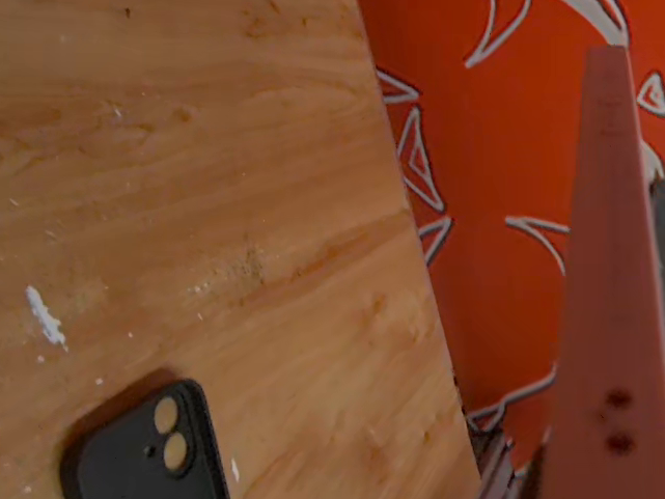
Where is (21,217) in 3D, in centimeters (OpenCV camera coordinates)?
(-12.7, -1.9, 38.1)

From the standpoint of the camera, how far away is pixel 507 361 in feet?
2.603

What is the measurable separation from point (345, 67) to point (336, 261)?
167 millimetres

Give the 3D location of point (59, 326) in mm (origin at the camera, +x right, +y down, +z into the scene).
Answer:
(-111, 26, 391)

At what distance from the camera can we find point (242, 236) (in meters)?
0.498

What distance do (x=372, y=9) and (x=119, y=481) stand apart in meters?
0.512

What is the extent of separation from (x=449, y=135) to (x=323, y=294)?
271 millimetres

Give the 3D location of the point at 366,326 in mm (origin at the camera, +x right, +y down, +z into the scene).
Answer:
(32, 55, 603)

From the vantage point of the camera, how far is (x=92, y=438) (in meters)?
0.387

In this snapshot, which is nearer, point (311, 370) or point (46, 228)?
point (46, 228)

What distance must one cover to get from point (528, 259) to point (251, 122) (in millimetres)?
359

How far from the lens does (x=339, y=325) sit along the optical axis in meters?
0.574

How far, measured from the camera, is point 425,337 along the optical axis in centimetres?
68.5

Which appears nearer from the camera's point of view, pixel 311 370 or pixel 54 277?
pixel 54 277

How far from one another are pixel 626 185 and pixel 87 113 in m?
0.355

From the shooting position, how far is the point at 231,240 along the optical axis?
491 mm

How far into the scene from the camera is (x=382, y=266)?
2.110ft

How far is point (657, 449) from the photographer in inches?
2.72

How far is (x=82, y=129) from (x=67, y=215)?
41 millimetres

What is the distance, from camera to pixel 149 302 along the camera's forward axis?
0.433 metres
